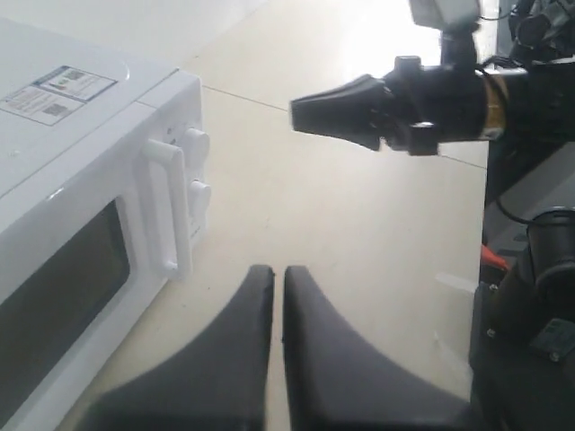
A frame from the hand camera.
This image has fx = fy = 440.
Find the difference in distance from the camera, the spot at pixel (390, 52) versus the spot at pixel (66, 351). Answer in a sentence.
That's about 0.759 meters.
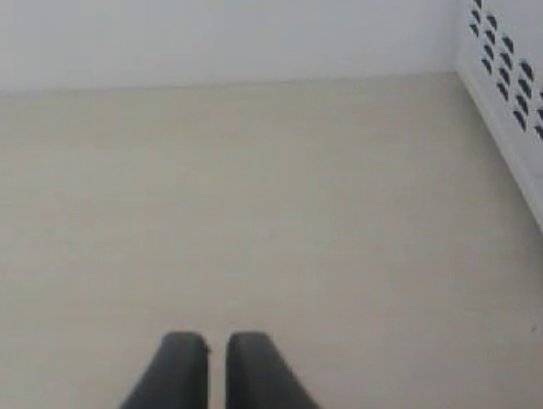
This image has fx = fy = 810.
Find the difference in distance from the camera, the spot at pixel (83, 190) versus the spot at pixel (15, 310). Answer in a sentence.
That's about 0.104 meters.
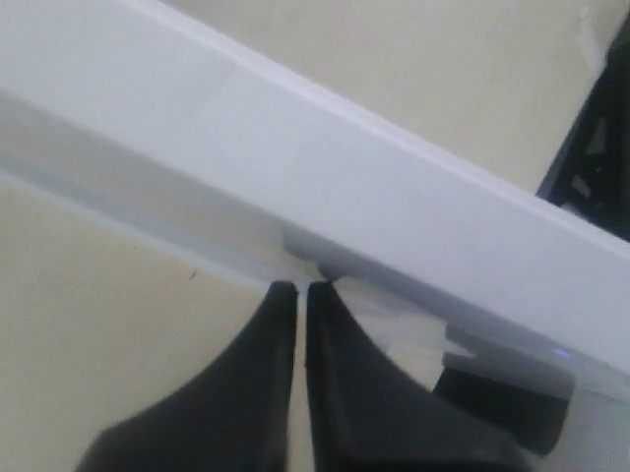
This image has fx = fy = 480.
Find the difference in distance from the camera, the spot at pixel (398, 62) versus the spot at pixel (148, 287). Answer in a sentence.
That's about 0.083 meters.
